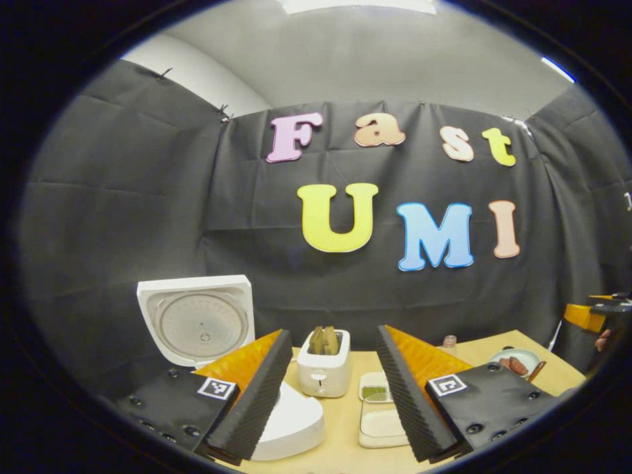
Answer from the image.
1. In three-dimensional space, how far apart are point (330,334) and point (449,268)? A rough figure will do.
618 millimeters.
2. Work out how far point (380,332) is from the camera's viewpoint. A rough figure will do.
135 millimeters.
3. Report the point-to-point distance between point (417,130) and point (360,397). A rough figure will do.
1304 millimeters.
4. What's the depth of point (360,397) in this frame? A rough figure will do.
425 millimeters.
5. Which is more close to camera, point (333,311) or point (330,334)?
Point (330,334).
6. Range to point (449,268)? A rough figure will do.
782 millimeters.
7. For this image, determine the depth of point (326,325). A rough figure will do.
870 millimeters.
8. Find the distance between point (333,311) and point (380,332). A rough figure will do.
793 millimeters.
